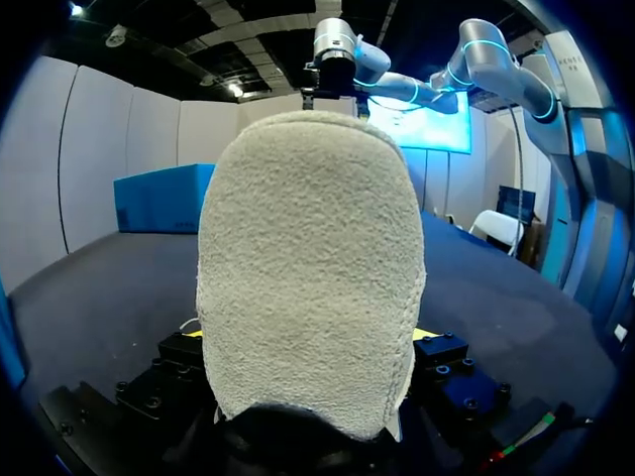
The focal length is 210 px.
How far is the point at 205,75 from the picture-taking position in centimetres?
346.2

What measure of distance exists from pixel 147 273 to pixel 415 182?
7.596ft

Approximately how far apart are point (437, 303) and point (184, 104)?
2.899m

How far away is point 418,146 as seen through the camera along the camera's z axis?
5.323 feet

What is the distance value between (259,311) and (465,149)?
1.948 metres

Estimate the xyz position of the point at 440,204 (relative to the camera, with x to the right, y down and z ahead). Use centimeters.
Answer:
(129.8, -36.2, 196.9)

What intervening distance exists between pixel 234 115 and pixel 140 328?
295.0 cm

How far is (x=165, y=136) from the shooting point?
1728mm

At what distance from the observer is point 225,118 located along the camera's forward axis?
2.262 m

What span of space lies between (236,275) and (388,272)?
0.036 meters

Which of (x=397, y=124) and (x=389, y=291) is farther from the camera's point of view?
(x=397, y=124)

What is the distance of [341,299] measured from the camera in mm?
46

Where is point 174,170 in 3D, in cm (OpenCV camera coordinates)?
(-28.3, -13.5, 34.0)

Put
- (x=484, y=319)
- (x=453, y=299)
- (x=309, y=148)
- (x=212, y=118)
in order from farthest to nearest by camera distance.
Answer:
(x=212, y=118)
(x=453, y=299)
(x=484, y=319)
(x=309, y=148)

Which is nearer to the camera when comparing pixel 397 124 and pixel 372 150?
pixel 372 150

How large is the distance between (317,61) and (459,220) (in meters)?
2.365

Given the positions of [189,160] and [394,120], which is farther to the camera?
[189,160]

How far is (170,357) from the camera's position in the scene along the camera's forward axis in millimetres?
57

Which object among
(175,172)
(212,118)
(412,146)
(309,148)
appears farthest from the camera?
(212,118)

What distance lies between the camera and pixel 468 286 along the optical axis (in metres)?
0.211

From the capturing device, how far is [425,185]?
6.623 feet

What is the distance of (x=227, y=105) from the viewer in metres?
2.225

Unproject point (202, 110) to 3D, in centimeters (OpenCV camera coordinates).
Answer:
(-141.0, -159.2, 201.4)
